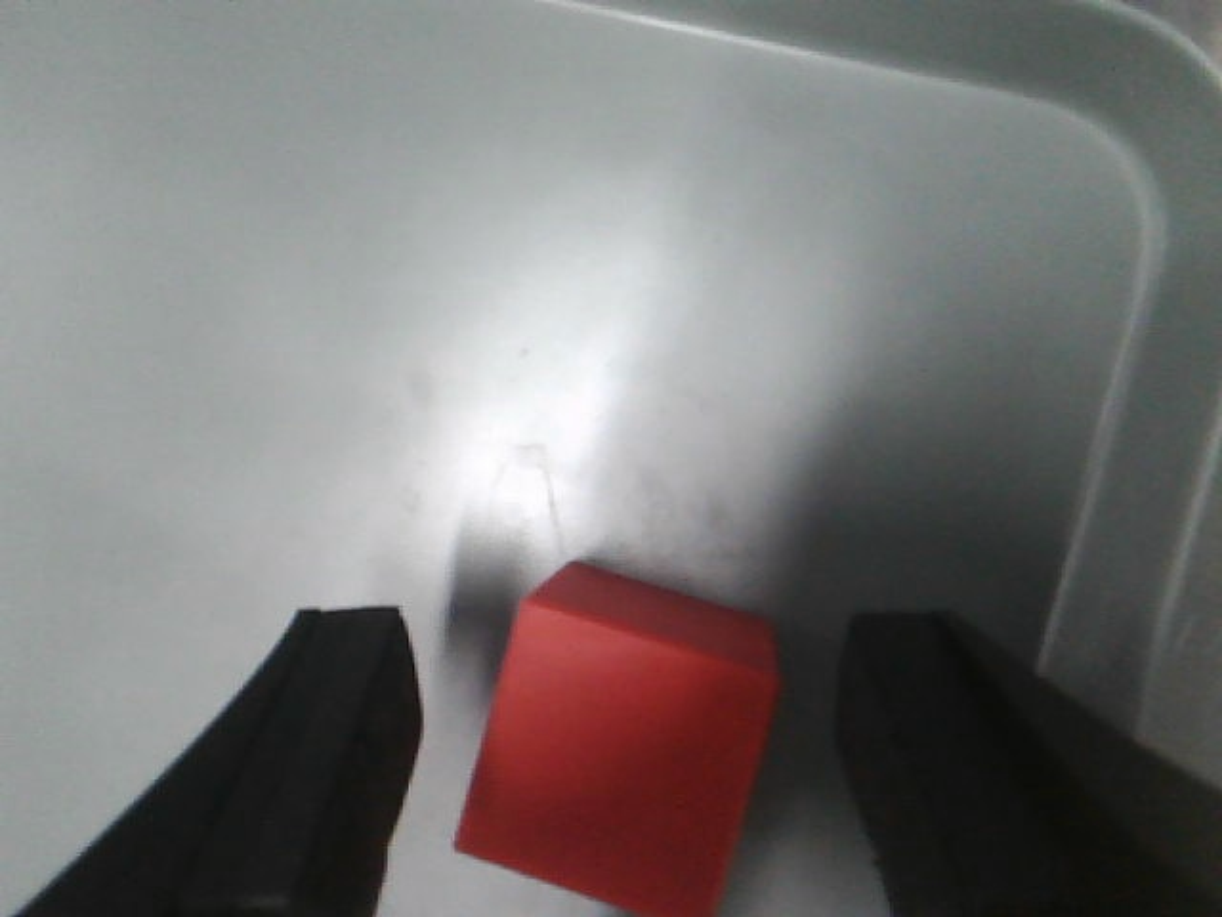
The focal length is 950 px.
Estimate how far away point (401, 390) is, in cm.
17.5
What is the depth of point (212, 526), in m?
0.18
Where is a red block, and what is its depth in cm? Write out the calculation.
Pixel: (634, 702)
Edge pixels: (493, 704), (753, 781)
Span in the image = sqrt((753 - 493)^2 + (781 - 704)^2) = 271 px
True span: about 3.6 cm
Distance from the camera = focal length * true span / span in the image = 950 * 3.6 / 271 = 12.6 cm
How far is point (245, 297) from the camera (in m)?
0.18
